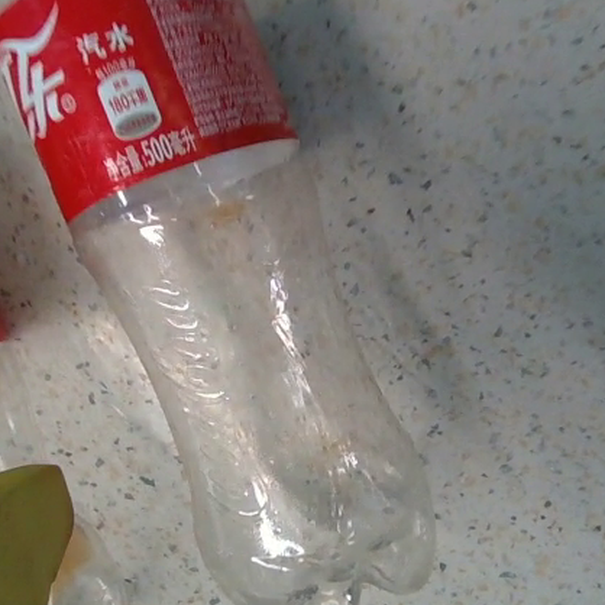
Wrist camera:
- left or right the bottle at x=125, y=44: Left.
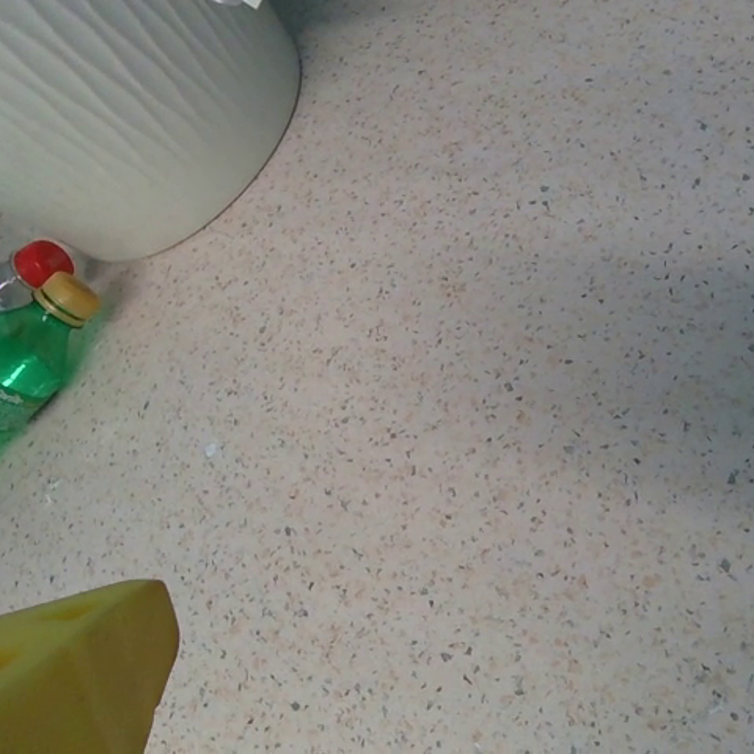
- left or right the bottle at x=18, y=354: Left.
